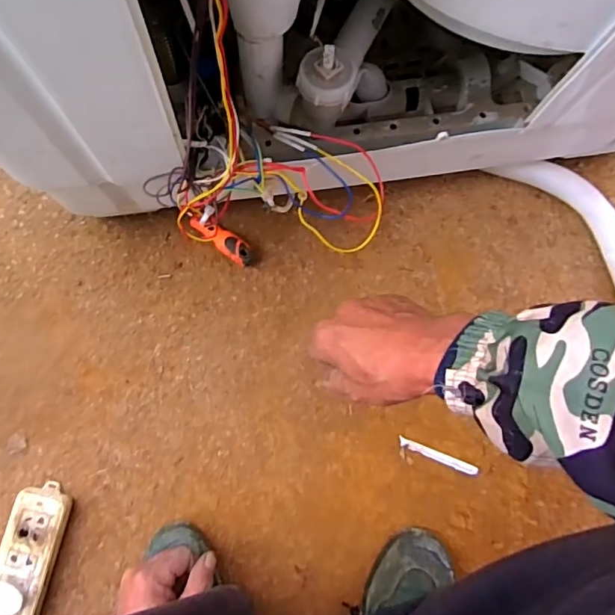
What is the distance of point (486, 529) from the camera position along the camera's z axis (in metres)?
0.620

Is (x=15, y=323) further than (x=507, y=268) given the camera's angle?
No

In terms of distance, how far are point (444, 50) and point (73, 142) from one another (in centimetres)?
47.3

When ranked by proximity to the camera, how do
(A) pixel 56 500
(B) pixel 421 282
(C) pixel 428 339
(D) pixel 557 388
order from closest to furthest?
1. (D) pixel 557 388
2. (C) pixel 428 339
3. (A) pixel 56 500
4. (B) pixel 421 282

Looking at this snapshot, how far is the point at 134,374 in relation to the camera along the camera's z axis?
0.602 meters

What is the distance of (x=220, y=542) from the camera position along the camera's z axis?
23.24 inches

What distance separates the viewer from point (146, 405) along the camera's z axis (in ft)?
1.971

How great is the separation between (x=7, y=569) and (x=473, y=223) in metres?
0.695

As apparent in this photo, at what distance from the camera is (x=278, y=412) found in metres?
0.611

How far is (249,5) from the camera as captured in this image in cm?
38.4

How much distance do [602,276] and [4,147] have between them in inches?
27.68

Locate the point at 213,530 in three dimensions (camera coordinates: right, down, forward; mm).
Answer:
(-115, 263, 591)

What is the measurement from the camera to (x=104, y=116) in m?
0.352

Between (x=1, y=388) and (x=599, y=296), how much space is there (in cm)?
76.8

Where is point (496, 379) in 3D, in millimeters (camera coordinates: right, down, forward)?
(96, 37, 274)

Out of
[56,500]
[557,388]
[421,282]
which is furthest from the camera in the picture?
[421,282]

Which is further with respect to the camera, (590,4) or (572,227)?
(572,227)

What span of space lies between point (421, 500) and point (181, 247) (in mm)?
424

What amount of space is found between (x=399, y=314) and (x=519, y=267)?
0.366 metres

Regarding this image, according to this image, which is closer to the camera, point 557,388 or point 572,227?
point 557,388

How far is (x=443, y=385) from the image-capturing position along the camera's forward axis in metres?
0.310

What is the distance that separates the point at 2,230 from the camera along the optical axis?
61.1cm

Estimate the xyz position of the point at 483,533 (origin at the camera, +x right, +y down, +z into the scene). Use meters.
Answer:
(0.198, 0.261, 0.618)
